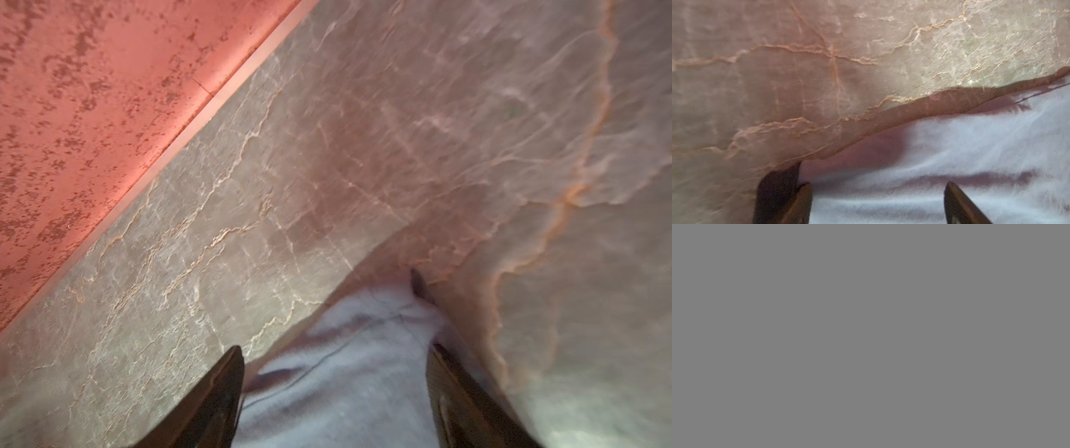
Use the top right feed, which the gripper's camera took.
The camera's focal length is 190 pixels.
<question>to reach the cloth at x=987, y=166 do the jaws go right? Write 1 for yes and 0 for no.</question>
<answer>1</answer>
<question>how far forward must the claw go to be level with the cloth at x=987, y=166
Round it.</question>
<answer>Still 5 centimeters.</answer>
